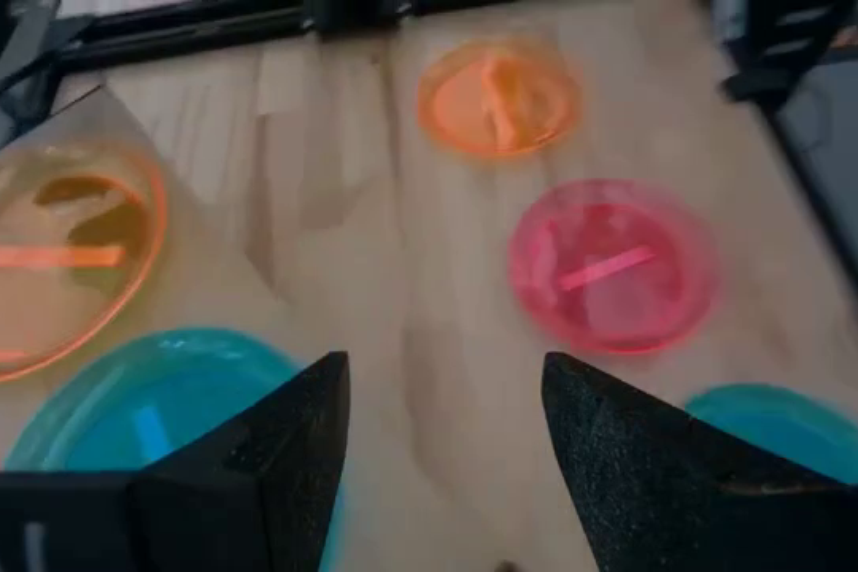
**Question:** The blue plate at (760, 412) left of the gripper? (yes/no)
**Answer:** No.

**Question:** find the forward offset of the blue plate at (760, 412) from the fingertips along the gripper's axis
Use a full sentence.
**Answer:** Along the gripper's pointing direction, the blue plate at (760, 412) lies ahead of the fingertips by 20.6cm.

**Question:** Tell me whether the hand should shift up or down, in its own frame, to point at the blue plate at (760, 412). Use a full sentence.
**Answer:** In the gripper frame, pointing straight at the blue plate at (760, 412) requires the gripper to move down.

